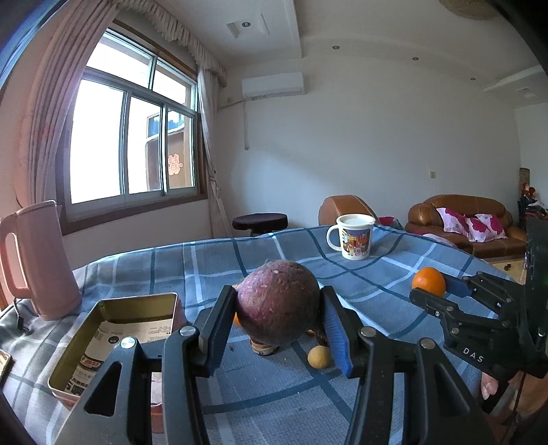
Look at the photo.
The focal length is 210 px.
Give me the direct distance from the small round tan fruit located at (320, 354) to the round purple-brown fruit located at (278, 297). Answer: 0.14 m
How far should the jaws open to grab the round purple-brown fruit located at (278, 297)? Answer: 0.05 m
What depth does the camera see the round purple-brown fruit located at (278, 297) at? Answer: 0.10 m
